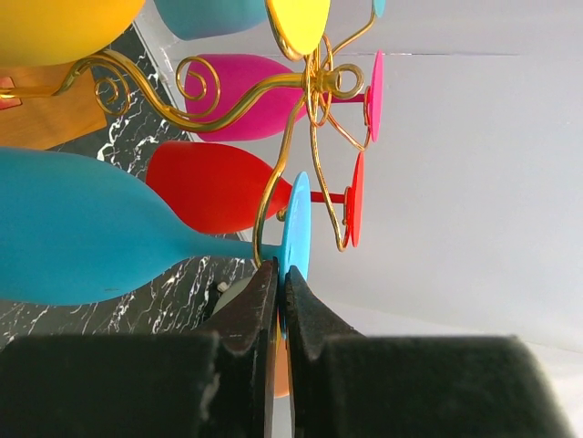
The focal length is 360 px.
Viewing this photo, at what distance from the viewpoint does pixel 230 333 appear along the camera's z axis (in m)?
0.074

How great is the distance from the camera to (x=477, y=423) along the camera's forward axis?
28 millimetres

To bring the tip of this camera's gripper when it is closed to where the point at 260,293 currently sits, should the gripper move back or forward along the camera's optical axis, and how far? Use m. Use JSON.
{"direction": "back", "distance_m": 0.047}

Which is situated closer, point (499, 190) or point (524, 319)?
point (499, 190)

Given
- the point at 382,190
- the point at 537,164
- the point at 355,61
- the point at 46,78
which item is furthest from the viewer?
the point at 382,190

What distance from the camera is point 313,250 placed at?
90.7cm

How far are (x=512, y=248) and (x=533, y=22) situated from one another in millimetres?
440

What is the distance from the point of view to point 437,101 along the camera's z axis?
1.659 feet

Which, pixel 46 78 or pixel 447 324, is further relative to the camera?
pixel 447 324

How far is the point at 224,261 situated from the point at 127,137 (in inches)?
15.62

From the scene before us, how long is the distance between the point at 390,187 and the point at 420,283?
13.37 inches

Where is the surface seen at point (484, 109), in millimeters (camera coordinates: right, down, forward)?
(279, -157, 494)

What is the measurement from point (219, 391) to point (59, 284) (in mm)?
144

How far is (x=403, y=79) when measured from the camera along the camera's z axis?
49.3 centimetres

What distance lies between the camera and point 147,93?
26.6 centimetres

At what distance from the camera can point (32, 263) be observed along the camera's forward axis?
5.79 inches

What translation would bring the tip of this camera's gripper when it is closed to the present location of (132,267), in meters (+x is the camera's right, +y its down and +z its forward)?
(-0.066, 0.002, 0.009)

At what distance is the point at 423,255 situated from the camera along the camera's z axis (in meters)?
0.796

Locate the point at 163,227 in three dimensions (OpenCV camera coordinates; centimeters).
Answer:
(-5.5, 0.3, 16.3)

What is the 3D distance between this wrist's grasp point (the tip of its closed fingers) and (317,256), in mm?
785

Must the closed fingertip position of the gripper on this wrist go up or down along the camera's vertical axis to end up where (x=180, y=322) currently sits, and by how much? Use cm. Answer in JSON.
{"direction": "down", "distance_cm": 17.4}

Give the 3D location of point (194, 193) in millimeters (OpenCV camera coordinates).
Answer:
(-72, -22, 283)

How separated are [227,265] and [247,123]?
0.557m

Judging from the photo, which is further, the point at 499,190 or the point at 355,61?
the point at 499,190

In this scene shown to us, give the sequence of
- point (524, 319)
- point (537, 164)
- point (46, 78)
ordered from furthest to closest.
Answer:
point (524, 319) > point (537, 164) > point (46, 78)

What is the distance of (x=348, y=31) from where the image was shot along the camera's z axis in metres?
0.460

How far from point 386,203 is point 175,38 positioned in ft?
1.532
